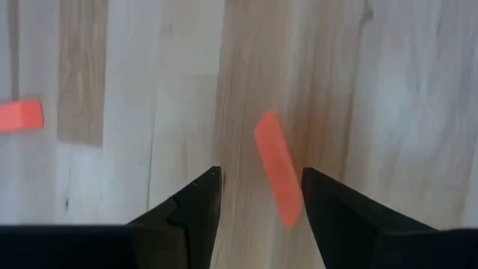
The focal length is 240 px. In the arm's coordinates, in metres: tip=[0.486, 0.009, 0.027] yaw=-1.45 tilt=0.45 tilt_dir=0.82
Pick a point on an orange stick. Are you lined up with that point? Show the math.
Orange stick: pixel (276, 169)
Spot straight below the gripper: (274, 166)
Error right in the picture ≈ 0.001 m
Error up in the picture ≈ -0.001 m
Picture right, in the arm's axes = (cos(yaw), sin(yaw)) = (cos(-1.45), sin(-1.45)) = (0.121, -0.993)
Picture up, in the arm's axes = (-sin(yaw), cos(yaw)) = (0.993, 0.121)
Move = error right * picture right + error up * picture up = 0.001 * (0.121, -0.993) + (-0.001) * (0.993, 0.121) = (-0.001, -0.001) m
Goal = tip + move = (0.486, 0.009) + (-0.001, -0.001) = (0.485, 0.008) m
Length of the move = sqrt((-0.001)^2 + (-0.001)^2) = 0.001 m
Lined up (within 0.02 m)? 0.001 < 0.02, so yes
